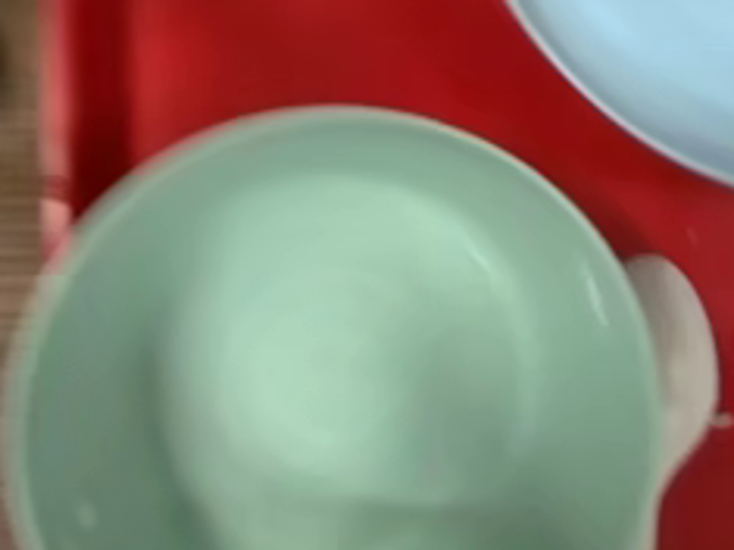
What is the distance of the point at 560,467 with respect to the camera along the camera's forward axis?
219 millimetres

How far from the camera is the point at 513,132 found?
23.3cm

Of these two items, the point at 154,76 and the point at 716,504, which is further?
the point at 716,504

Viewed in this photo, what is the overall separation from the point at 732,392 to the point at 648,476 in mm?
61

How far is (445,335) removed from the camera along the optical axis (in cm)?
23.3

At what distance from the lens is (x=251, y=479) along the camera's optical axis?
0.769 feet

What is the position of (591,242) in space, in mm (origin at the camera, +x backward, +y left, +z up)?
(-194, -44, 6)

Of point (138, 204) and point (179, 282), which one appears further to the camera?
point (179, 282)

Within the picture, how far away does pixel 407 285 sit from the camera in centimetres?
23.0

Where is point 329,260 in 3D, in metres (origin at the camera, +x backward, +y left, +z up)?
(-0.227, 0.008, 0.003)

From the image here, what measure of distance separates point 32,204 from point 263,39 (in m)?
0.062

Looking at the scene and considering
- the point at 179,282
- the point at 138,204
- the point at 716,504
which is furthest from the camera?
the point at 716,504

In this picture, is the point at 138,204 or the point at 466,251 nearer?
the point at 138,204

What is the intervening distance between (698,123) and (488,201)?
0.189ft

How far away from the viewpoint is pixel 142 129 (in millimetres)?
226

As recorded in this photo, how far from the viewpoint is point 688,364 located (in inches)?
9.10

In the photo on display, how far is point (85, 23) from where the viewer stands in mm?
215

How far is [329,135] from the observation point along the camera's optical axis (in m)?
0.199

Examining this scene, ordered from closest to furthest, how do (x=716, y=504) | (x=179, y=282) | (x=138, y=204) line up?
1. (x=138, y=204)
2. (x=179, y=282)
3. (x=716, y=504)

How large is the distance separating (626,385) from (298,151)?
81 millimetres

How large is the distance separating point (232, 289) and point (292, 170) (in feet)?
0.101

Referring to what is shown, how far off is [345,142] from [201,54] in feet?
0.146

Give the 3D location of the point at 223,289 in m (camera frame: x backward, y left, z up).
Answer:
(-0.226, 0.031, -0.003)
